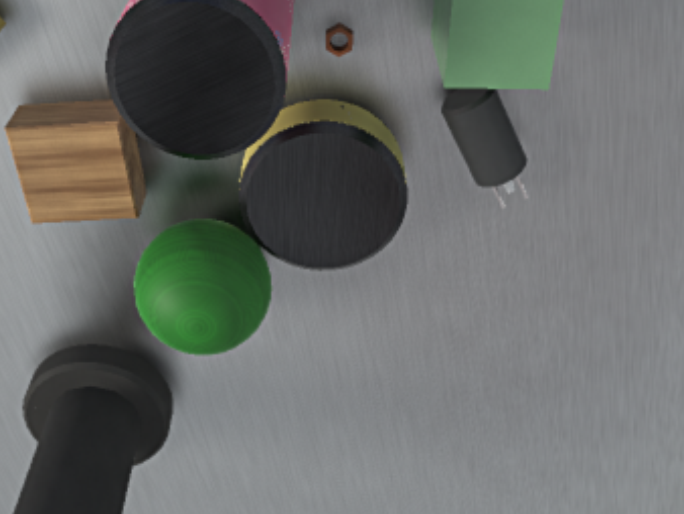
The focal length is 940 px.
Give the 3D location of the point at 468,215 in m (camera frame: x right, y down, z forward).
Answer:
(0.069, -0.022, 0.517)

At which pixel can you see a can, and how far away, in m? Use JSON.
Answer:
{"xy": [205, 37], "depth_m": 0.336}

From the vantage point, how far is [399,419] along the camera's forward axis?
598 millimetres

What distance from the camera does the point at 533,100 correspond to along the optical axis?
482 millimetres

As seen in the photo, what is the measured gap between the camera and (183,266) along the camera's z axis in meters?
0.463

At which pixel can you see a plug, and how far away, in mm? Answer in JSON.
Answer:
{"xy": [484, 138], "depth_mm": 464}

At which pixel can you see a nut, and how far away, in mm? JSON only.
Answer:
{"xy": [334, 31], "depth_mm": 455}

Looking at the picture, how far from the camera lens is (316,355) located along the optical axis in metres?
0.568

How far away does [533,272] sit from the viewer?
53.8 centimetres

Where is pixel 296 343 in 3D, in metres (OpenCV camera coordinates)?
(-0.027, 0.052, 0.563)

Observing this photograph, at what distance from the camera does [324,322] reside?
21.86 inches

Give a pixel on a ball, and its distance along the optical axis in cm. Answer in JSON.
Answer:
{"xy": [203, 286], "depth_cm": 46.1}

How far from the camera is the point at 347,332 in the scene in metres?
0.559

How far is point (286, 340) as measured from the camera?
562mm
